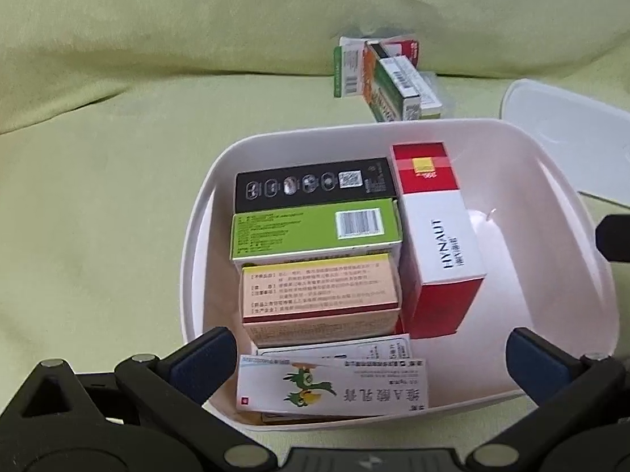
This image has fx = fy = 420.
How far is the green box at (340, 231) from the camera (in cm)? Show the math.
True size ~ 12.2 cm
Endpoints: (232, 234), (401, 230)
Size in pixels = sqrt((401 - 232)**2 + (234 - 230)**2) = 169 px
Depth = focal length * true size / size in pixels = 420 * 12.2 / 169 = 30.3 cm
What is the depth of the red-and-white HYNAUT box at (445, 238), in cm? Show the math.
True size ~ 5.1 cm
Endpoints: (404, 241), (476, 237)
Size in pixels = sqrt((476 - 404)**2 + (241 - 237)**2) = 72 px
Depth = focal length * true size / size in pixels = 420 * 5.1 / 72 = 29.8 cm
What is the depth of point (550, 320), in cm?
33.1
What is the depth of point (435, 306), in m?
0.300
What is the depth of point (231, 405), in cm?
25.0
